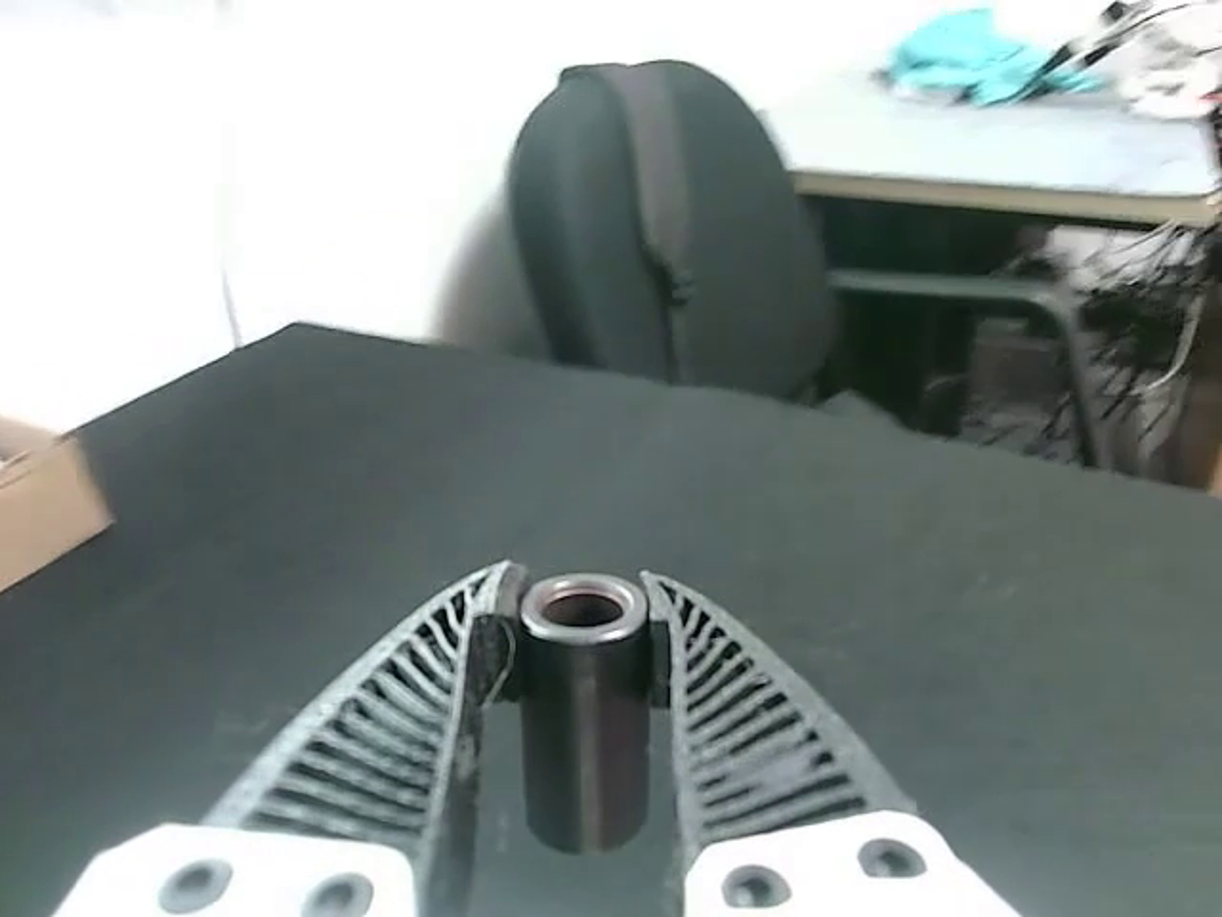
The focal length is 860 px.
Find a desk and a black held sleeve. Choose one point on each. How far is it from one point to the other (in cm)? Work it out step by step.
Desk: at (1012, 161), depth ≈ 101.3 cm
Black held sleeve: at (583, 726), depth ≈ 12.0 cm
Difference in the image plane ≈ 59.5 cm
Depth difference = 101.3 − 12.0 = 89.3 cm
Straight-line distance = √(difference in the image plane² + depth difference²) = √(59.5² + 89.3²) = 107.3 cm
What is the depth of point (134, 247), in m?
0.519
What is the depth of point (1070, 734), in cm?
28.0
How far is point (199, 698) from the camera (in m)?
0.316
